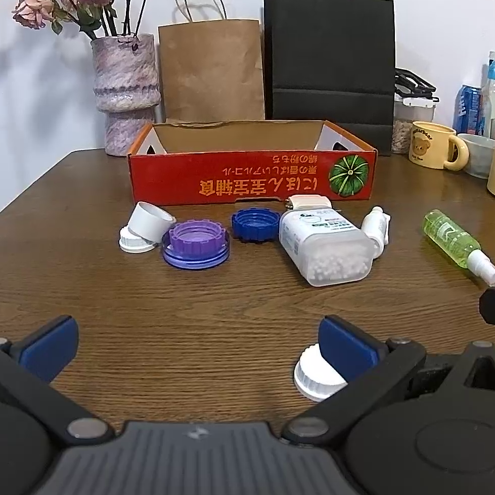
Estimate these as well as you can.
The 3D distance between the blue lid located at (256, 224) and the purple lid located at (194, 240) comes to 8 centimetres.
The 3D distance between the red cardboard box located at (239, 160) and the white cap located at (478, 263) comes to 30 centimetres.
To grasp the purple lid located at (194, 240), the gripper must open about 5 centimetres.
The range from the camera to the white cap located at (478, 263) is 29 centimetres.
